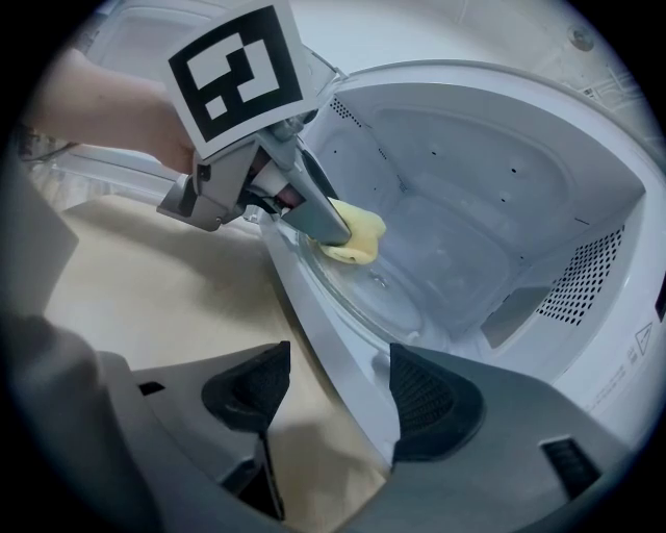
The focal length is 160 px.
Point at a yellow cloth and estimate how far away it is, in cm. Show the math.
Location: (366, 226)
Endpoints: (342, 261), (360, 208)
Size in pixels = √((360 − 342)² + (261 − 208)²) = 56 px
Physical size ≈ 6.1 cm
Depth = focal length × physical size ÷ size in pixels = 160 × 6.1 ÷ 56 = 17.4 cm
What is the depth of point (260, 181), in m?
0.09
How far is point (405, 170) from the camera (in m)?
0.26
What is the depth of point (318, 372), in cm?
11.4
